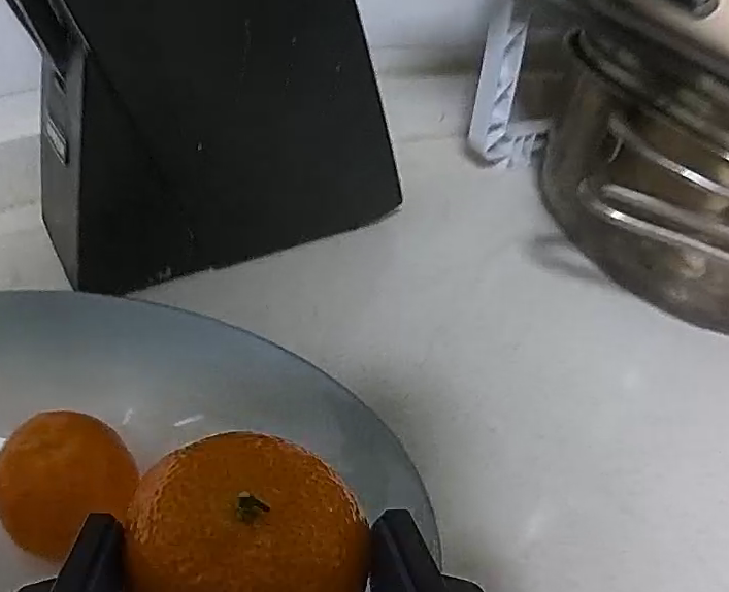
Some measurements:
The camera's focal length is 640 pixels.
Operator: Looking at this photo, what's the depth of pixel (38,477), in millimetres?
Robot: 154mm
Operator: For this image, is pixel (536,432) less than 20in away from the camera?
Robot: yes
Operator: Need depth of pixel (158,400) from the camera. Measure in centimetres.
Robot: 22.0cm
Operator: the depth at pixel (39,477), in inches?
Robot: 6.1in
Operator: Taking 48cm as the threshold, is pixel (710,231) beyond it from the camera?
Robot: no
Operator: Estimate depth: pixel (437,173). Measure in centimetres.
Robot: 39.6cm
